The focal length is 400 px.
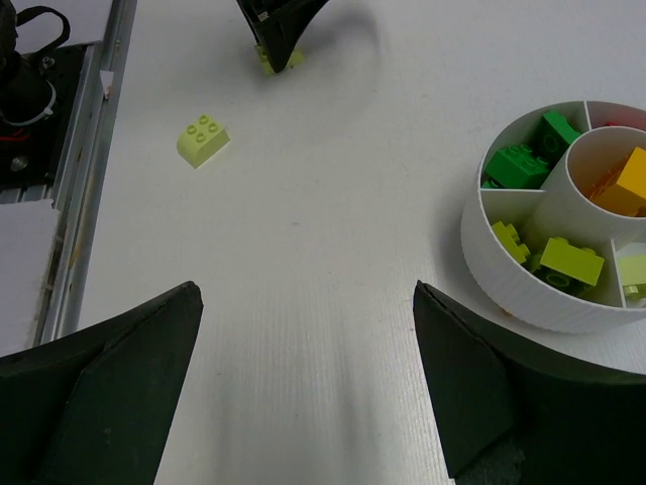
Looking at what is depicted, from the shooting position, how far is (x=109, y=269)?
1.220 feet

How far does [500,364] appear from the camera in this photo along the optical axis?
7.9cm

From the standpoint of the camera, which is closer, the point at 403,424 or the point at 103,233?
the point at 403,424

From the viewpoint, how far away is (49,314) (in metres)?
0.363

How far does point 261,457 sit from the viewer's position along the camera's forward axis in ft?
0.958

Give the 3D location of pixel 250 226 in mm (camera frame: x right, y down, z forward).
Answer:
(-68, -20, 370)

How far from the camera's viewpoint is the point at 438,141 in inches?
15.05

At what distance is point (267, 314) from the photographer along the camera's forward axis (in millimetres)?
335

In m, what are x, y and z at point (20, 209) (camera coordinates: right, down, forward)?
(-0.316, -0.041, 0.408)

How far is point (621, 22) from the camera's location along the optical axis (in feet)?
1.357

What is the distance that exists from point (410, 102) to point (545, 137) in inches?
6.30

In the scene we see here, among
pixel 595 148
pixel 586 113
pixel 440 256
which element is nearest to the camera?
pixel 595 148

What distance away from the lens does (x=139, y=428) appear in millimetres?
102

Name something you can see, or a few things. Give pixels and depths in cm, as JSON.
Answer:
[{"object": "metal rail", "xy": [81, 172], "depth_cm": 42.8}, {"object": "dish", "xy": [525, 288], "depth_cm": 24.1}]

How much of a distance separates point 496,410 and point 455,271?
0.260 meters

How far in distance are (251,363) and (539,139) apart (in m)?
0.279

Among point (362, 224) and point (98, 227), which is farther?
point (98, 227)

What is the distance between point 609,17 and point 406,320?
0.399m
